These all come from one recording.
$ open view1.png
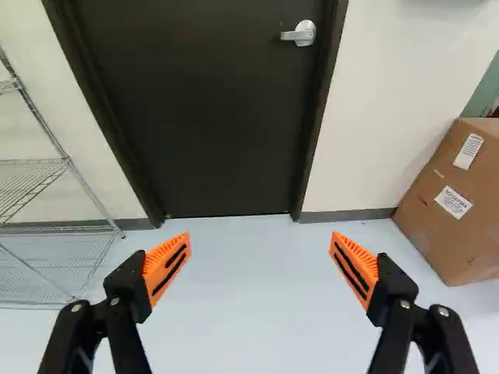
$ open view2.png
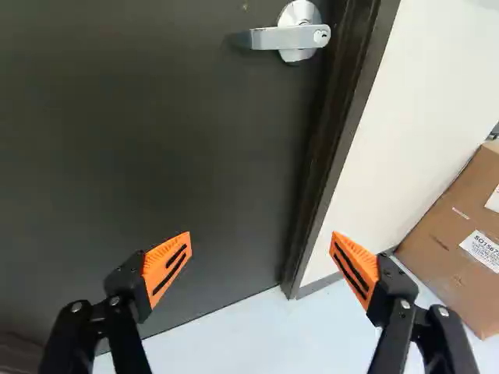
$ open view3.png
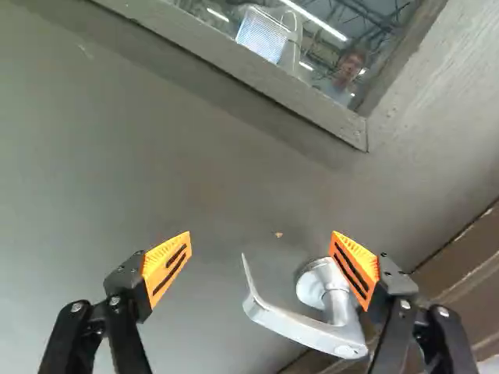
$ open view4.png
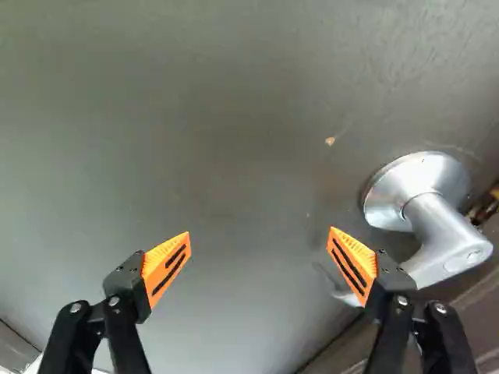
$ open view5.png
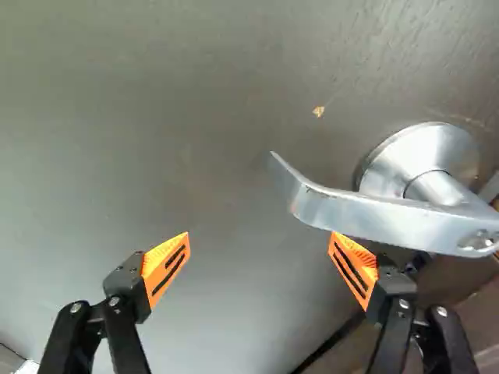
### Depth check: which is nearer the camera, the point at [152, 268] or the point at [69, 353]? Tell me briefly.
That would be the point at [69, 353].

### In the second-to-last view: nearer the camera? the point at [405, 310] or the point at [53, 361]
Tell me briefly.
The point at [53, 361] is closer to the camera.

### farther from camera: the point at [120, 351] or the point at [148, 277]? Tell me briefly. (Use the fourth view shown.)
the point at [148, 277]

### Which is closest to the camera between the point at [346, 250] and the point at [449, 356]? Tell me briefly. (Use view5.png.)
It looks like the point at [449, 356] is nearer.

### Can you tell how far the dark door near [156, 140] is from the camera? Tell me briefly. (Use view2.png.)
It's roughly 31.4 cm from the lens.

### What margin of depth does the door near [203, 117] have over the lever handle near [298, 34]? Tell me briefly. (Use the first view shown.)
Around 20.9 cm, I think.

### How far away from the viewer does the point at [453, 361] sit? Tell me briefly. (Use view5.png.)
Depth: 7.5 cm.

